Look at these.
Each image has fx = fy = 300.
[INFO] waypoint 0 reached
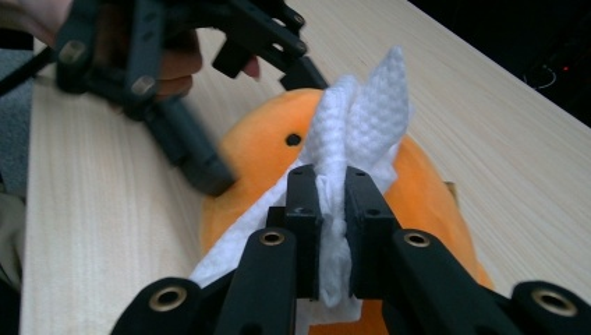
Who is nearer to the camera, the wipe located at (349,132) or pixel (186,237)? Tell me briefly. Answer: The wipe located at (349,132) is the nearer one.
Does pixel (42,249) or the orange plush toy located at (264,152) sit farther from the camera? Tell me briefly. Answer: Pixel (42,249) is farther.
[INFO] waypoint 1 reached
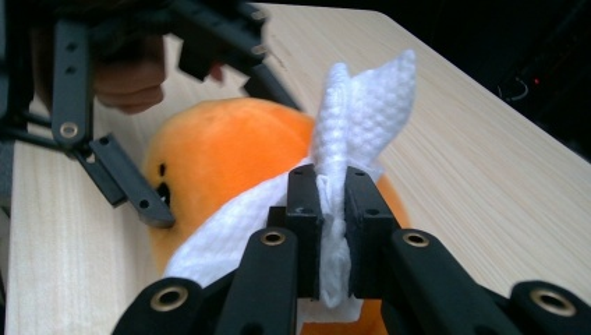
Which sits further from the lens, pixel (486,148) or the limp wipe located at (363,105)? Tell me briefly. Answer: That would be pixel (486,148).
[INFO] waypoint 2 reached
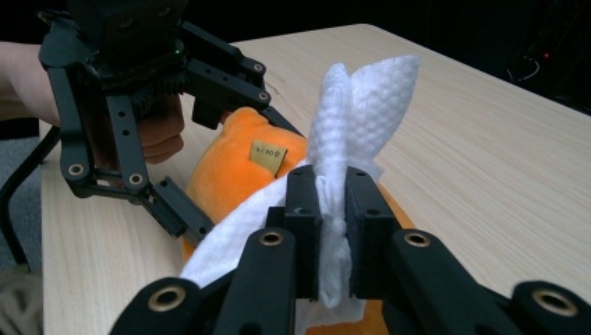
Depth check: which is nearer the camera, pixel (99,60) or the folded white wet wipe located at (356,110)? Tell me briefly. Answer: The folded white wet wipe located at (356,110), it seems.
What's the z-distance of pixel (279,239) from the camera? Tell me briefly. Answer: 2.7 inches.
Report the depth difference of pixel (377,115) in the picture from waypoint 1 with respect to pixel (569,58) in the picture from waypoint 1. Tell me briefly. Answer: Around -46.2 inches, I think.
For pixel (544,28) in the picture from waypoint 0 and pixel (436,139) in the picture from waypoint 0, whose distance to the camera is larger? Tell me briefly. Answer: It would be pixel (544,28) in the picture from waypoint 0.
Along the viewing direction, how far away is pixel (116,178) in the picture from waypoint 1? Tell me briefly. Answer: Approximately 4.4 inches.
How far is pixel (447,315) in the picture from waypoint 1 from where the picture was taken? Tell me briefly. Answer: I'd estimate 1.8 inches.
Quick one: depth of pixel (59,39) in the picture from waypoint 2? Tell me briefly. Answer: 6.1 inches.
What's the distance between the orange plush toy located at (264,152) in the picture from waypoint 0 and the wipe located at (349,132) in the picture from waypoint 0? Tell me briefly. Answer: Around 1.3 inches, point to point.
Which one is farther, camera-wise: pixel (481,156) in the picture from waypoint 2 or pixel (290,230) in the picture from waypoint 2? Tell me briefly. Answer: Pixel (481,156) in the picture from waypoint 2, by depth.
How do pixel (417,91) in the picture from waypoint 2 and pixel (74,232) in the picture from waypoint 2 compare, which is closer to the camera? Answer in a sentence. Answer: It looks like pixel (74,232) in the picture from waypoint 2 is nearer.
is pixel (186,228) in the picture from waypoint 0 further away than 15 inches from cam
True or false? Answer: False.
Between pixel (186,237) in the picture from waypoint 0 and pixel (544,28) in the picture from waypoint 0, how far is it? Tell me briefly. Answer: The distance is about 64.8 inches.
